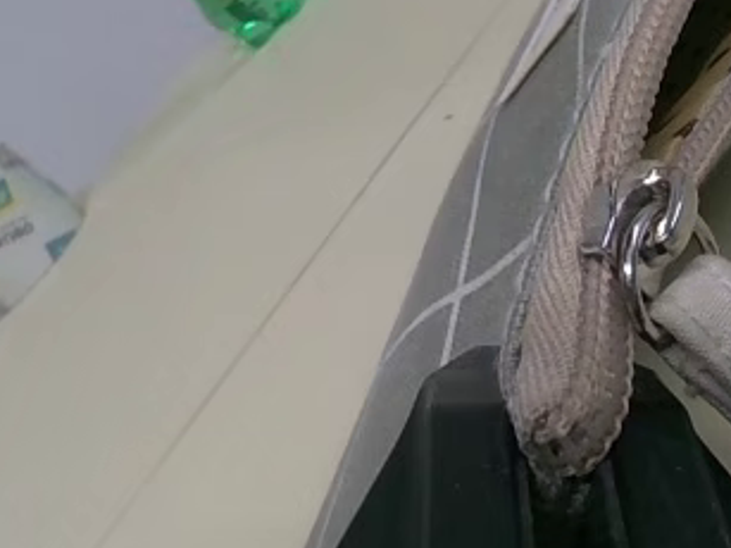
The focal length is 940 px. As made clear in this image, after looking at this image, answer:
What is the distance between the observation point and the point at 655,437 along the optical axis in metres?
0.071

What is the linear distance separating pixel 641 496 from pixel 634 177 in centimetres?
2.8

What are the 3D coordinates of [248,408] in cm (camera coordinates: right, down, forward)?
(-3.1, 3.6, 25.5)

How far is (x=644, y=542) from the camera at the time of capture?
0.063 meters

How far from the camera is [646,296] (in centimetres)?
7.5

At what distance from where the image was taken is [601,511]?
0.221ft

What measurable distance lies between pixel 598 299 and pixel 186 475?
0.655 feet

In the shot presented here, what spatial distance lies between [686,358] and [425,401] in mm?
21

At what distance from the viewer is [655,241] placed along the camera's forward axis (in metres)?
0.075

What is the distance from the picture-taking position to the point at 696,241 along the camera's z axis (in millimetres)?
79

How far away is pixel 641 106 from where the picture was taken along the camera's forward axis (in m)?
0.084

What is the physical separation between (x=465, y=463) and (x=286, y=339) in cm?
19.9

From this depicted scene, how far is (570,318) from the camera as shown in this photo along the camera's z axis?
0.075m

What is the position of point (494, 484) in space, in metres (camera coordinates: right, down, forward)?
(0.009, 0.015, 0.067)

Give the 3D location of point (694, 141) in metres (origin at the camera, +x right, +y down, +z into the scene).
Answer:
(0.034, -0.014, 0.094)

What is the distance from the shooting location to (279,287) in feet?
0.962

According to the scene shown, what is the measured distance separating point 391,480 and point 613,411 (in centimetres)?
1.8
